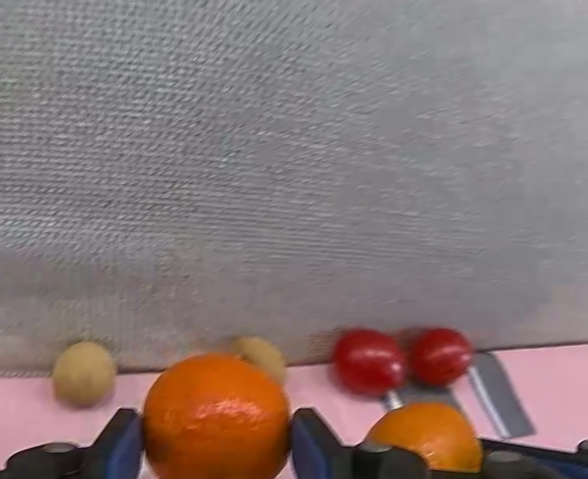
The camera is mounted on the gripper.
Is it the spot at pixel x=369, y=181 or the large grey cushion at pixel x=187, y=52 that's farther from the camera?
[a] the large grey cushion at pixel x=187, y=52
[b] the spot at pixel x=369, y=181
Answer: b
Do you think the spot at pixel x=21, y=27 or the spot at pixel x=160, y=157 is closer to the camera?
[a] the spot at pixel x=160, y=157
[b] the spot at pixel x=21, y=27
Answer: b
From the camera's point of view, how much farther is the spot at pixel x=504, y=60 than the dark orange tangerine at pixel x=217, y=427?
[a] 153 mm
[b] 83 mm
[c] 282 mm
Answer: b
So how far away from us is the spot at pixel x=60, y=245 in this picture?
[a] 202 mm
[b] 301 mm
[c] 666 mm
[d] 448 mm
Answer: a
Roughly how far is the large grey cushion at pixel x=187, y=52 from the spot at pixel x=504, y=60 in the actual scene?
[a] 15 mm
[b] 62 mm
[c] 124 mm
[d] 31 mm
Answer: c
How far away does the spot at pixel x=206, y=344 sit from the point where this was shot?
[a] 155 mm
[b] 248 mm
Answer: b
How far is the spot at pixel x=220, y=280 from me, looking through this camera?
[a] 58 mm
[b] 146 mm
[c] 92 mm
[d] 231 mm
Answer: d
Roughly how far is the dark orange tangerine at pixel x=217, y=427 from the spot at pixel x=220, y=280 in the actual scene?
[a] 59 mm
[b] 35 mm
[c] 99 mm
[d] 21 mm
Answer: c
